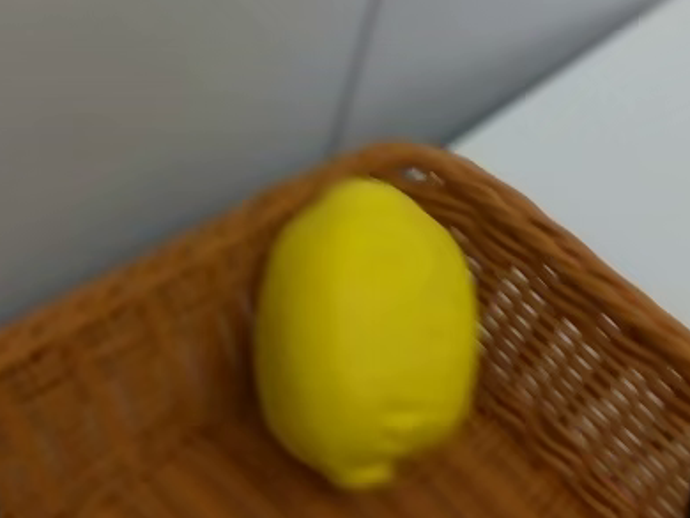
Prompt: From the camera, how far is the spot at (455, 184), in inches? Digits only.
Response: 14.7

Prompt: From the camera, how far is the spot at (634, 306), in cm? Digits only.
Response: 34.1

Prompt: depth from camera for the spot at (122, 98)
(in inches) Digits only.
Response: 12.6

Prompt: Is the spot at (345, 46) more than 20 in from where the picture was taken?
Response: No.

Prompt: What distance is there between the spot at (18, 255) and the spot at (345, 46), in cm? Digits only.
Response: 14.0

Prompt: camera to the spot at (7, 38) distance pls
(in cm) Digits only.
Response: 27.2

